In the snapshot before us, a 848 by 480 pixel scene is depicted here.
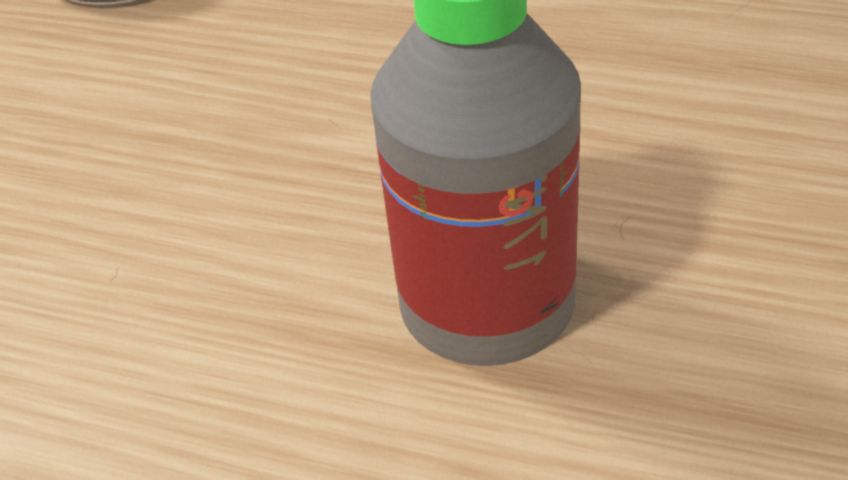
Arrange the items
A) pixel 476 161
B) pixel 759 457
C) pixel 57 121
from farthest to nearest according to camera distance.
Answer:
pixel 57 121 → pixel 759 457 → pixel 476 161

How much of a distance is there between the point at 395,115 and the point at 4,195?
20.3cm

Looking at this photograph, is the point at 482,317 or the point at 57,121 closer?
the point at 482,317

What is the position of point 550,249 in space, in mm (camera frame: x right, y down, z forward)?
(37, 3, 338)

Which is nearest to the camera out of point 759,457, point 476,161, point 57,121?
point 476,161

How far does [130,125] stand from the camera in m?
0.466

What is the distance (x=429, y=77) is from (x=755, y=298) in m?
0.146

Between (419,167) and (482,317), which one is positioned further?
(482,317)

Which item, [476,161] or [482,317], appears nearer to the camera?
[476,161]

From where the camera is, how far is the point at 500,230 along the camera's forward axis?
32.3 cm

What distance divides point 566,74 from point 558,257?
0.193 ft

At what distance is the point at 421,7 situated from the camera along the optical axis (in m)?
0.294

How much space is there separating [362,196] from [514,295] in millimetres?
102

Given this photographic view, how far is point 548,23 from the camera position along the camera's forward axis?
493 millimetres

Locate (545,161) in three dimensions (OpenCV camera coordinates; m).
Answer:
(0.033, -0.021, 0.312)

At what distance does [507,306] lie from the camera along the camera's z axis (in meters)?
0.347

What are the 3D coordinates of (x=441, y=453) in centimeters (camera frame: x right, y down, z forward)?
(0.5, 6.4, 34.5)

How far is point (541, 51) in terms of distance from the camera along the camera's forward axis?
30.7 centimetres

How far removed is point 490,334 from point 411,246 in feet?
0.130

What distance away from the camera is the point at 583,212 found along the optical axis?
411 millimetres

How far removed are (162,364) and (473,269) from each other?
4.51 inches

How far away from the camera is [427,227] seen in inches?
12.89

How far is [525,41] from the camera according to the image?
302 millimetres
